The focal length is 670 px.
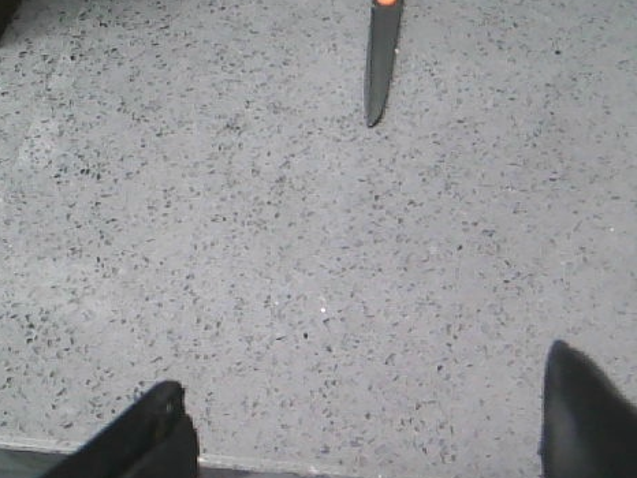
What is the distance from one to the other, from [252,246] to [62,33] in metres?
0.146

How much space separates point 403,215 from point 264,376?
0.090m

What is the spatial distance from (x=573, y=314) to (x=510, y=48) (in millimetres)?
147

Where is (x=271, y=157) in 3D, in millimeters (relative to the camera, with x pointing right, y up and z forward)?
(-20, 35, 294)

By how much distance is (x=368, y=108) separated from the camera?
0.308 meters

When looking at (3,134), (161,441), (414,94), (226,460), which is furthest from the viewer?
(414,94)

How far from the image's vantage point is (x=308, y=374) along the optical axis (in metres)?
0.245

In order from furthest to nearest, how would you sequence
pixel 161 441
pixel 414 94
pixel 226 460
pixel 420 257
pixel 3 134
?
pixel 414 94 > pixel 3 134 > pixel 420 257 > pixel 226 460 > pixel 161 441

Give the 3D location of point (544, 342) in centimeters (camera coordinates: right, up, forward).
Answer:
(8.7, -4.0, 25.5)

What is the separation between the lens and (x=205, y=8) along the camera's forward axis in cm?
33.9

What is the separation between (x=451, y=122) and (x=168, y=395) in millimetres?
234

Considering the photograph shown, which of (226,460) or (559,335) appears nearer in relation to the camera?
(226,460)

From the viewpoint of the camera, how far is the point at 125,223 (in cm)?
27.4

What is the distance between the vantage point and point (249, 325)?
25.4 centimetres

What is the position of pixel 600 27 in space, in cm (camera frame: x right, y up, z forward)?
(14.8, 11.1, 34.8)

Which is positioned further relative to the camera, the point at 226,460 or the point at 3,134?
the point at 3,134

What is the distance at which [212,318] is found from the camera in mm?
255

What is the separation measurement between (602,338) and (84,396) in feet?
0.631

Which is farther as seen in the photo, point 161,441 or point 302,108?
point 302,108

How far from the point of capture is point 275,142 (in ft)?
0.979

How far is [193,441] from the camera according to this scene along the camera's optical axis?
4.55 inches

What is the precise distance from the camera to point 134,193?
282 mm

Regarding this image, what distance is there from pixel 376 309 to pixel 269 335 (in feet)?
0.138
